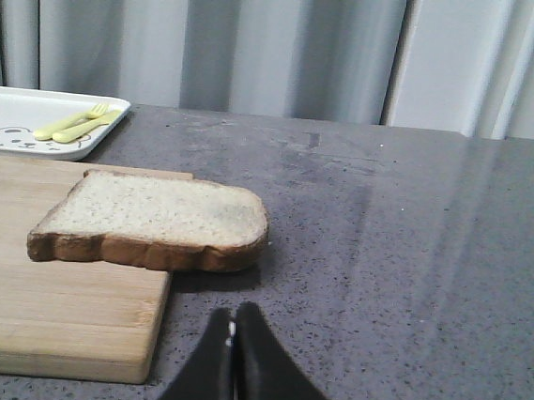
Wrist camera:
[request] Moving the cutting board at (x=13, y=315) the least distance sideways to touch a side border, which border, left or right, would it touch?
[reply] left
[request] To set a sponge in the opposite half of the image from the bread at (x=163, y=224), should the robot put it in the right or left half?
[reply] right
